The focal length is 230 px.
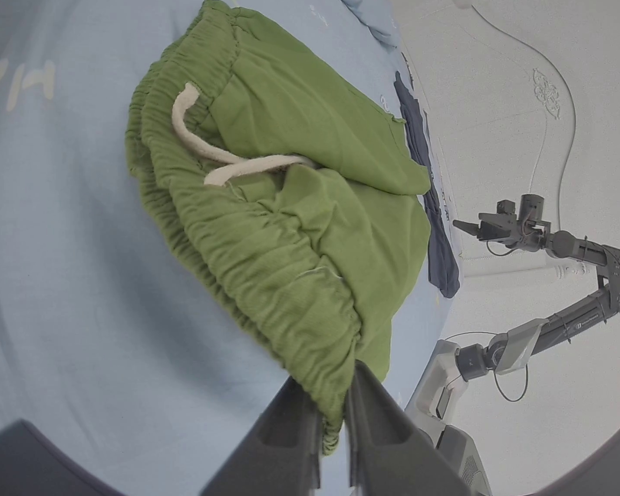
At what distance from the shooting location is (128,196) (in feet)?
0.314

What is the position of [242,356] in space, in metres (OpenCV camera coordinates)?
(-0.043, 0.067, 0.131)

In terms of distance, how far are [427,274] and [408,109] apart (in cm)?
46.6

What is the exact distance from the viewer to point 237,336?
13.1cm

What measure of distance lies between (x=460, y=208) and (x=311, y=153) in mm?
901

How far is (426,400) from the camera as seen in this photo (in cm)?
34.3

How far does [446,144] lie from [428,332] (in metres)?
0.783

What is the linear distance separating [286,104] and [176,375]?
6.59 inches

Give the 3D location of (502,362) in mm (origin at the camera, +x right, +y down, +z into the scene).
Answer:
(428, 265, 367)

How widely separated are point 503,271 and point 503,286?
63 millimetres

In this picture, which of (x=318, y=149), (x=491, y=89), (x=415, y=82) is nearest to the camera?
(x=318, y=149)

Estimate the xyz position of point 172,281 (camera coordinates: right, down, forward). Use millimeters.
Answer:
(-72, 18, 109)

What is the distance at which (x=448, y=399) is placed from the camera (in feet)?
1.282

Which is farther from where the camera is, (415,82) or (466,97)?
(415,82)

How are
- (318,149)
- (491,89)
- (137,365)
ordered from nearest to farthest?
(137,365) < (318,149) < (491,89)

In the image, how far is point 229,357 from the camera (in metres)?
0.125

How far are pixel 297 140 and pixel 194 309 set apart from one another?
11.4 cm

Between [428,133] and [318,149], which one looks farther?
[428,133]

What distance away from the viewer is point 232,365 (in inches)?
4.93

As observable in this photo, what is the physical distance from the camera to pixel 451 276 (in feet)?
1.902

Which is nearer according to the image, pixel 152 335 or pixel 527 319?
pixel 152 335

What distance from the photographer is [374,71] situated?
42.2 cm

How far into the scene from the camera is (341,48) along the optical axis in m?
0.312
